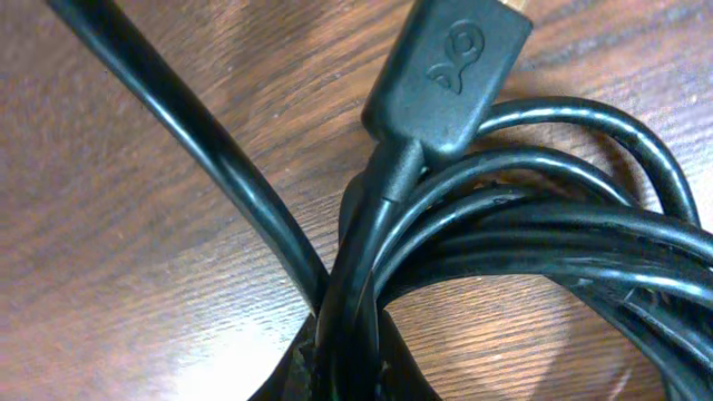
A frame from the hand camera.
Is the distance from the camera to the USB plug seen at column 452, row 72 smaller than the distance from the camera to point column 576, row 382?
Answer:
Yes.
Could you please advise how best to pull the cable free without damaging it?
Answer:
Gently, without yanking or sharply bending it.
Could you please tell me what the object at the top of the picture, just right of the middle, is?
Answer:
It is a black cable connector with a small looped symbol on it.
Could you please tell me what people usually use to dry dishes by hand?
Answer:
A dish towel.
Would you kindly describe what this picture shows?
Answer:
A bundled black cable with a rectangular connector lies on a brown wood-grain surface.
